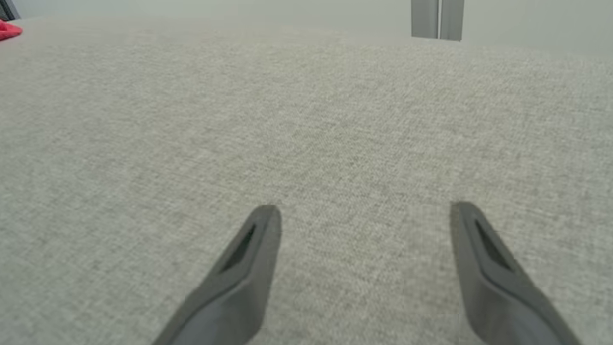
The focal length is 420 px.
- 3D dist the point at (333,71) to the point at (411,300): 0.15 m
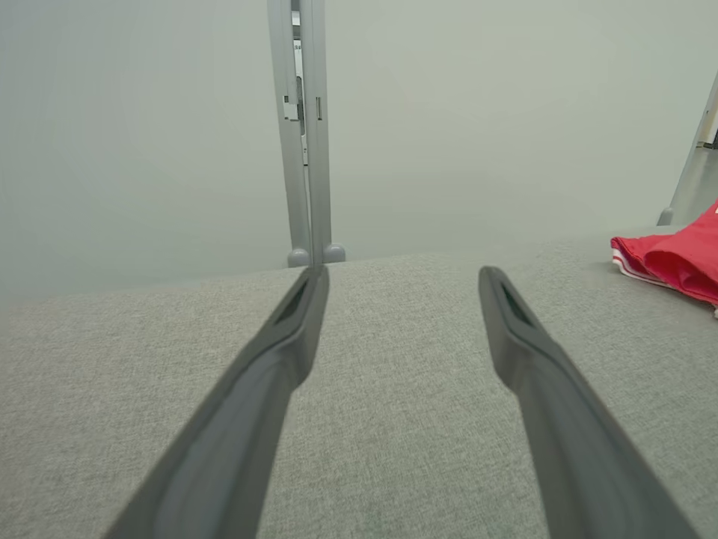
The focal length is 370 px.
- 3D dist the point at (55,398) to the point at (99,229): 0.46 m
